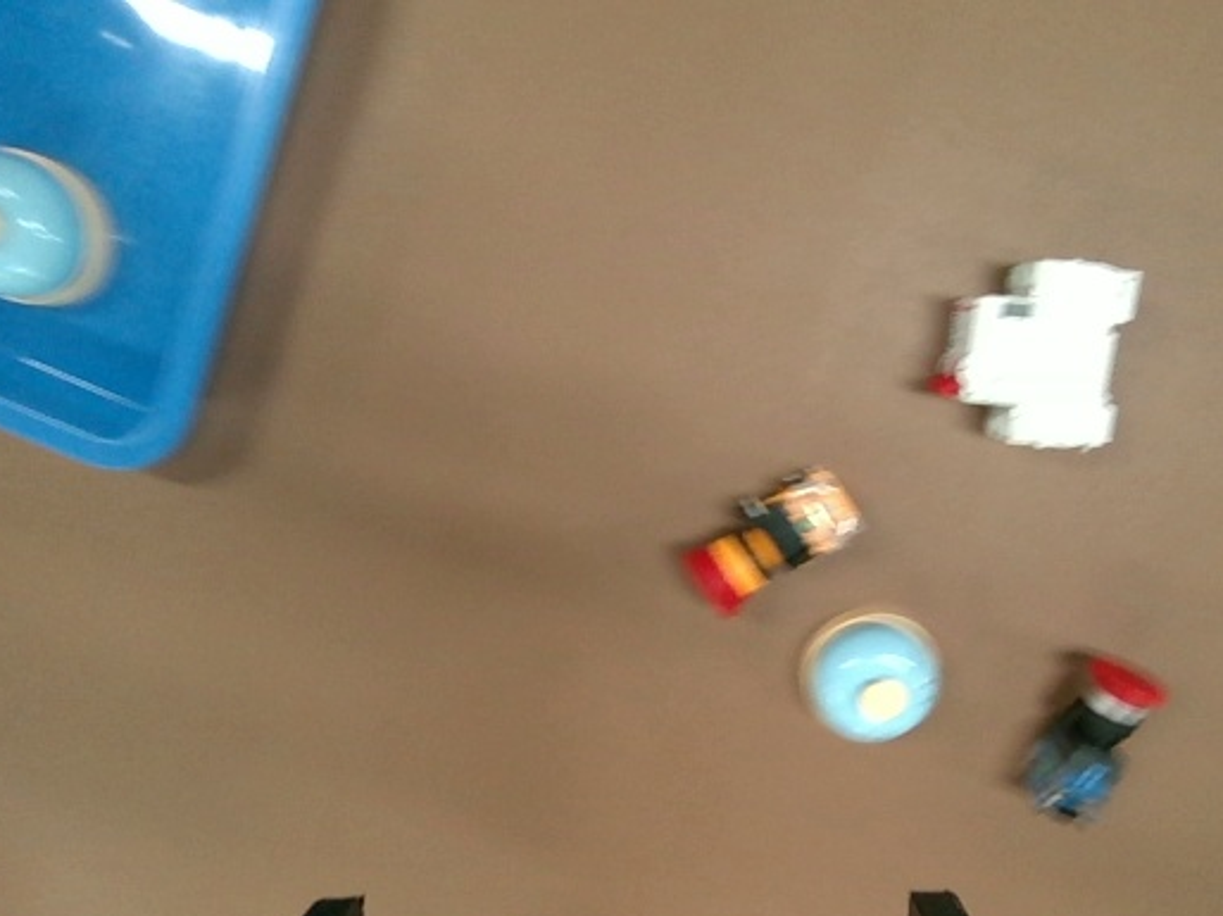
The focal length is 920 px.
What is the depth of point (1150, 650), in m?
0.460
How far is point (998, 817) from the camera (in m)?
0.486
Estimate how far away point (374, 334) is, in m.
0.423
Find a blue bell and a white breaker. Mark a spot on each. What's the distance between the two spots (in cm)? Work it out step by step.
Blue bell: at (869, 676), depth ≈ 42.7 cm
White breaker: at (1038, 358), depth ≈ 39.0 cm
Offset in the image plane ≈ 15.4 cm
Depth offset = 42.7 - 39.0 = 3.7 cm
Straight-line distance = √(offset in the image plane² + depth offset²) = √(15.4² + 3.7²) = 15.8 cm
